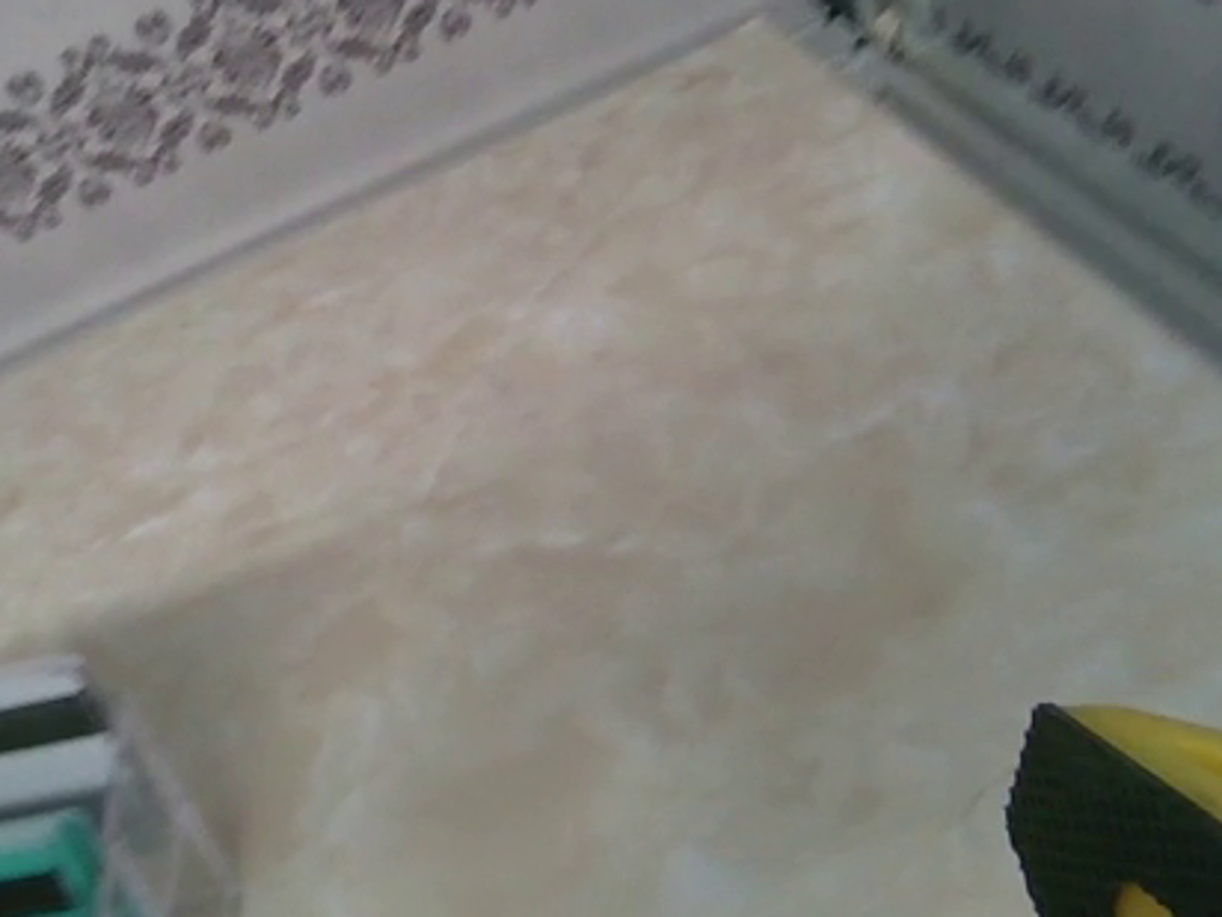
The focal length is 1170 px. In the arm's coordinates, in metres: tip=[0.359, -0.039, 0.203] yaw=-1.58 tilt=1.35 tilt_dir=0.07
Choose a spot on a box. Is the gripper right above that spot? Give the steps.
Box: at (37, 876)
Going straight down, the gripper lands: below the image
Offset right in the image ≈ -0.145 m
Offset up in the image ≈ 0.071 m
Image right, in the arm's axes = (cos(yaw), sin(yaw)) = (cos(-1.58), sin(-1.58)) = (-0.009, -1.000)
Image up, in the arm's axes = (-sin(yaw), cos(yaw)) = (1.000, -0.009)
Move = offset right · image right + offset up · image up = -0.145 · (-0.009, -1.000) + 0.071 · (1.000, -0.009) = (0.072, 0.144) m
New position = tip + move = (0.359, -0.039) + (0.072, 0.144) = (0.431, 0.105) m
Distance to move = √(0.072² + 0.144²) = 0.161 m
Lined up (within 0.02 m)? 0.161 ≥ 0.02, so no
